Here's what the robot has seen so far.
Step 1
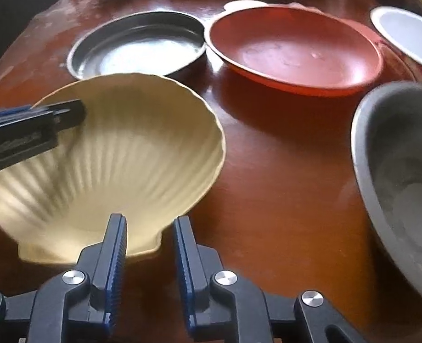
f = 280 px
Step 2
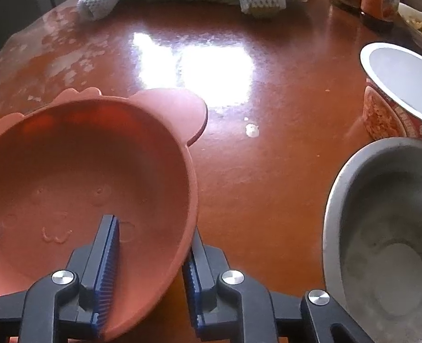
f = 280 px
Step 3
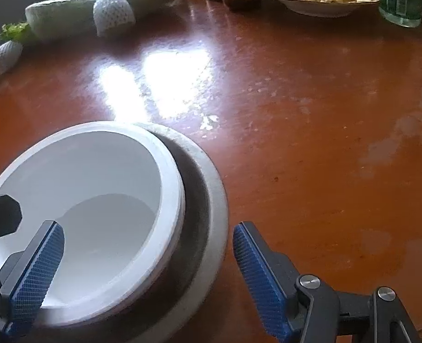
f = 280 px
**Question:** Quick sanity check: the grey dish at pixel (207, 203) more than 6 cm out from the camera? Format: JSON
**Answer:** {"result": true}

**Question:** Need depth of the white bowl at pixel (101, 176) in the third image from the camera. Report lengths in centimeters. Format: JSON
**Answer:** {"result_cm": 15.8}

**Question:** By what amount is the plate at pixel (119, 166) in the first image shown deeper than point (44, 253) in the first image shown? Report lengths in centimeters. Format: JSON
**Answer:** {"result_cm": 4.8}

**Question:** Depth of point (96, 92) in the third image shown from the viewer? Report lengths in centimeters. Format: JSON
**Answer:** {"result_cm": 28.8}

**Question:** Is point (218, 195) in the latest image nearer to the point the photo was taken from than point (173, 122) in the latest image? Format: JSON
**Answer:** {"result": true}

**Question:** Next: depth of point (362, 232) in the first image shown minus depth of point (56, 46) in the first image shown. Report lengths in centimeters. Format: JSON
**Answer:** {"result_cm": -15.8}

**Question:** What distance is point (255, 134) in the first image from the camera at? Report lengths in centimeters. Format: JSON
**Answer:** {"result_cm": 19.3}

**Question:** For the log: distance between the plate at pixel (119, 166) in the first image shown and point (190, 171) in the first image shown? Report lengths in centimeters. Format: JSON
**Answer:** {"result_cm": 4.8}

